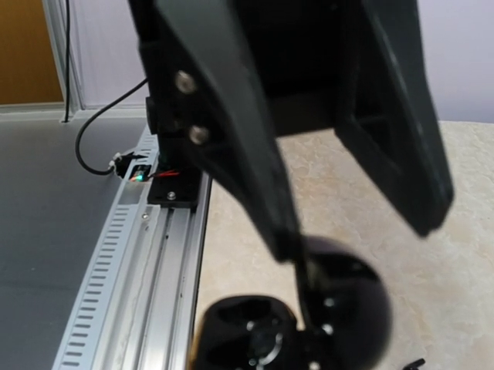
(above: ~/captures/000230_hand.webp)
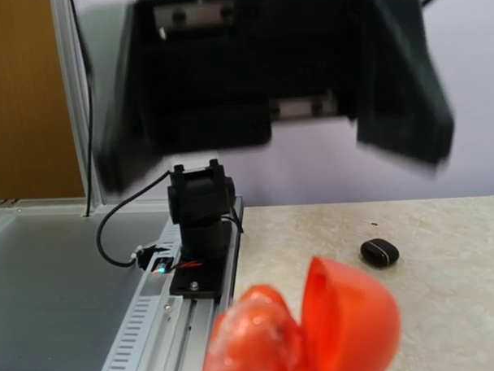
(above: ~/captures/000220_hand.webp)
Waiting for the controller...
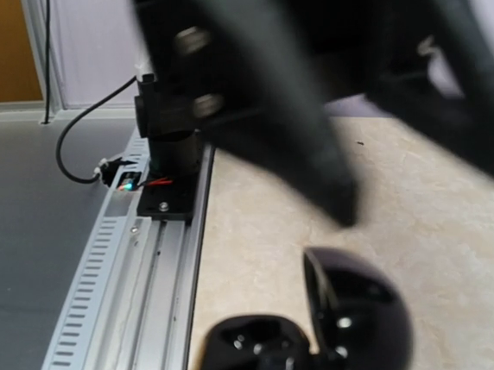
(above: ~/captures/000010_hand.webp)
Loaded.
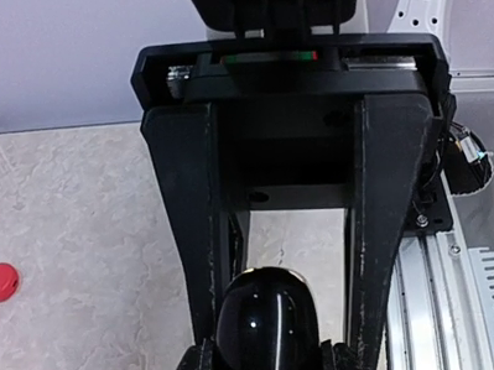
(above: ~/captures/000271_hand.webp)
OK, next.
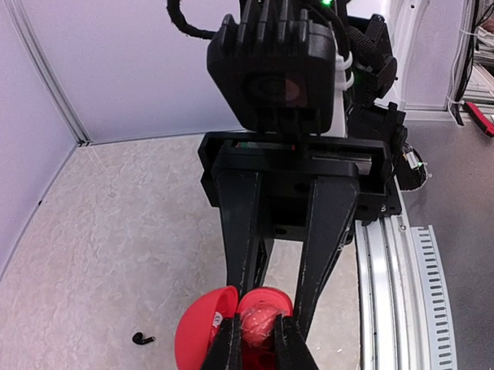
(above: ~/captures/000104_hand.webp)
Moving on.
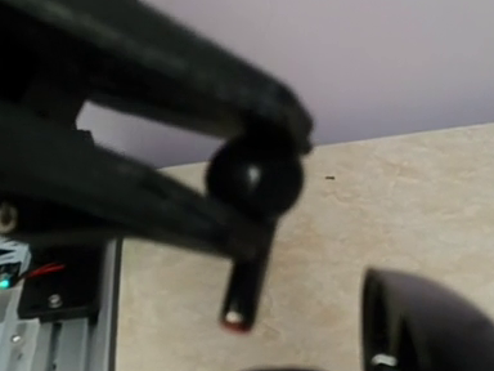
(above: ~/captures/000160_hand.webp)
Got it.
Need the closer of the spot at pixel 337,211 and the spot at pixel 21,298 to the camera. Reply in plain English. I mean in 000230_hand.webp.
Going with the spot at pixel 21,298.
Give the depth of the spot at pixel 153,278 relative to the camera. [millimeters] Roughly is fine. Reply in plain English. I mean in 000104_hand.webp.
Depth: 416 mm.
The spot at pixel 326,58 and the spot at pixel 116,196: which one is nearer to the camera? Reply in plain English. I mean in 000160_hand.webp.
That would be the spot at pixel 116,196.
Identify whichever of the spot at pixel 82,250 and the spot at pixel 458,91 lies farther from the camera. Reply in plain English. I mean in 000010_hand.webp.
The spot at pixel 82,250 is the more distant one.
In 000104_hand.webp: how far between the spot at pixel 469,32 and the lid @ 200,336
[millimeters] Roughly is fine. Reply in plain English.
I get 668 mm.
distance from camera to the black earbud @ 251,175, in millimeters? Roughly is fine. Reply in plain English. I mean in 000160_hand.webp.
99 mm.
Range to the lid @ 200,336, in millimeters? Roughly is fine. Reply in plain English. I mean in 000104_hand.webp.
It's about 86 mm away.
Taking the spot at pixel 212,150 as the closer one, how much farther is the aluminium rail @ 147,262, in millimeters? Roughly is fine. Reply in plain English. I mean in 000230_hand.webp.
The aluminium rail @ 147,262 is farther by 316 mm.
